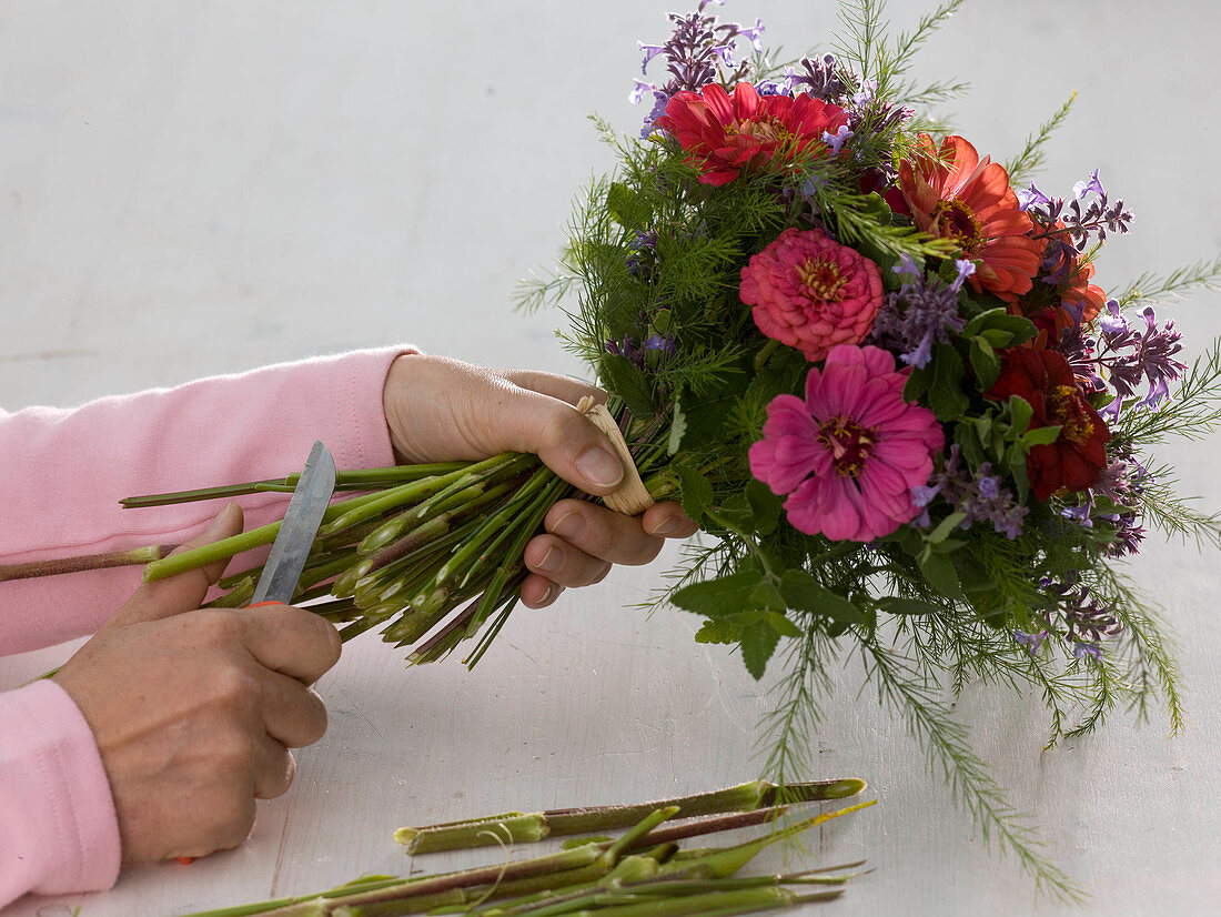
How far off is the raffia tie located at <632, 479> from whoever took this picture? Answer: Approximately 61.2cm.
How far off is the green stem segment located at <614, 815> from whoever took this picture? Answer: Approximately 56.4cm.
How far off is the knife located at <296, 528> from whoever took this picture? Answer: Approximately 59.4cm.
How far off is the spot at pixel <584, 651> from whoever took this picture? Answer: Approximately 66.5cm.
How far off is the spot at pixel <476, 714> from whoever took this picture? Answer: Approximately 62.4cm.
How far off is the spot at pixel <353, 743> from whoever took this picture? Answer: Approximately 61.0cm.
